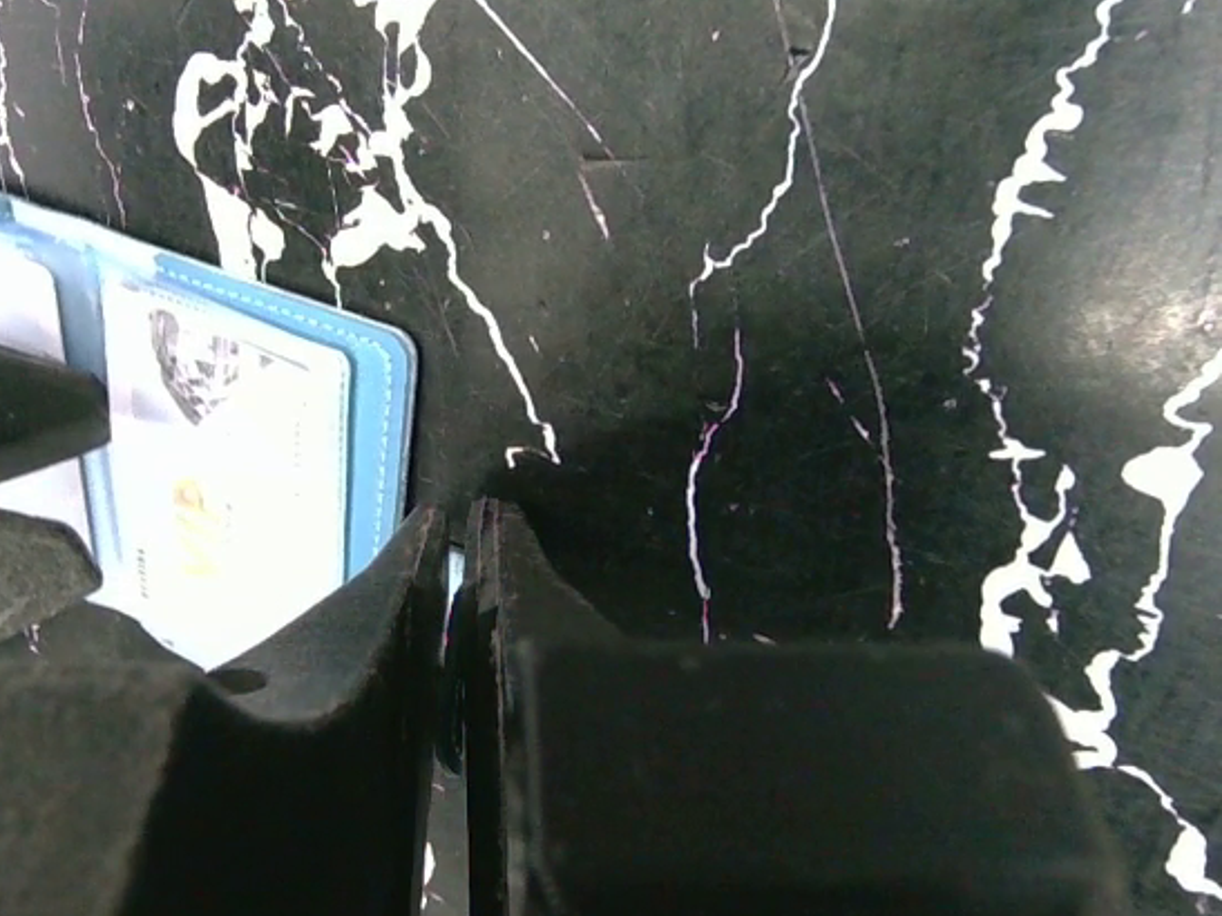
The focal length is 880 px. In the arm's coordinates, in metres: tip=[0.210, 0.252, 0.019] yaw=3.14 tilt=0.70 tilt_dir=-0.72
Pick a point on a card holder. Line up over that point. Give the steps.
Card holder: pixel (246, 485)
Spot straight below the gripper: (477, 503)
Gap right in the picture ≈ -0.047 m
Gap up in the picture ≈ -0.006 m, after correcting for the viewing angle (in raw pixels, the point is above the landing spot)
Picture right, in the arm's axes = (cos(yaw), sin(yaw)) = (cos(3.14), sin(3.14)) = (-1.000, 0.002)
Picture up, in the arm's axes = (-sin(yaw), cos(yaw)) = (-0.002, -1.000)
Move = gap right · picture right + gap up · picture up = -0.047 · (-1.000, 0.002) + (-0.006) · (-0.002, -1.000) = (0.047, 0.006) m
New position = tip + move = (0.210, 0.252) + (0.047, 0.006) = (0.257, 0.258) m
Distance to move = √(0.047² + 0.006²) = 0.047 m
Lined up before the move (within 0.02 m)? 0.047 ≥ 0.02, so no
